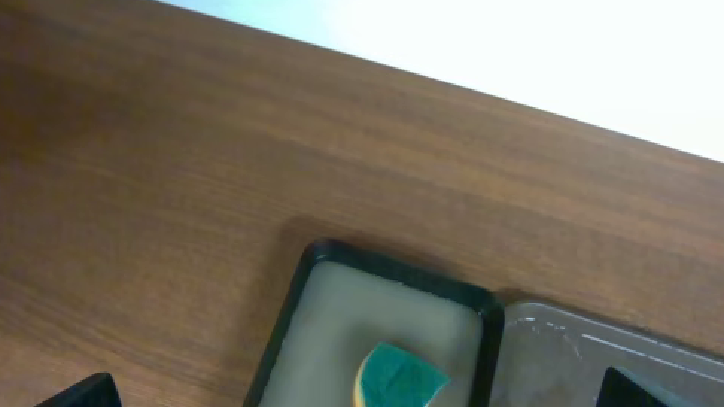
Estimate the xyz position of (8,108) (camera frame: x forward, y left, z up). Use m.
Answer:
(0.524, 0.382, 0.103)

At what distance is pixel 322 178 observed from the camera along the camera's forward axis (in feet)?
1.715

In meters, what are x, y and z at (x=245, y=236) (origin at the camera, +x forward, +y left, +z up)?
(0.479, 0.116, -0.033)

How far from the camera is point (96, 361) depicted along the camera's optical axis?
40.6cm

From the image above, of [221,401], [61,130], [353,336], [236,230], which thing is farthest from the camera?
[61,130]

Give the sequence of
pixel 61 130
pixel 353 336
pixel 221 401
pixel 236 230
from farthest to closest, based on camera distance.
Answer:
pixel 61 130 > pixel 236 230 > pixel 353 336 > pixel 221 401

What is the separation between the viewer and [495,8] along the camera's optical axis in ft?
1.676

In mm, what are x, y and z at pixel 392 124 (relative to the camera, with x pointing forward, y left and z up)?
(569, -35, 91)

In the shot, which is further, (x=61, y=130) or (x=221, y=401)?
(x=61, y=130)

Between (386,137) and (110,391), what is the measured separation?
488 millimetres

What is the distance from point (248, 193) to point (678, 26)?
455 mm

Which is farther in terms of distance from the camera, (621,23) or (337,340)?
(621,23)

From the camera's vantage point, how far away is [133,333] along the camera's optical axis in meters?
0.420

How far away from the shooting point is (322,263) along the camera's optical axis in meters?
0.466

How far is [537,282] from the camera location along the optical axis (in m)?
0.488

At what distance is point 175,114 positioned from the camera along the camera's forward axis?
0.544m

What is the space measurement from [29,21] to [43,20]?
16mm

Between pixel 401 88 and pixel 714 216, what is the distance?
0.395m

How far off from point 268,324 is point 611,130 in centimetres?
47.2

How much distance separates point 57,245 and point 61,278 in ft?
0.115

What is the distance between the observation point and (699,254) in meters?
0.526

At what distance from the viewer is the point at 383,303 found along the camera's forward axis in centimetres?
45.4

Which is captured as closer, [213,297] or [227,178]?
[213,297]
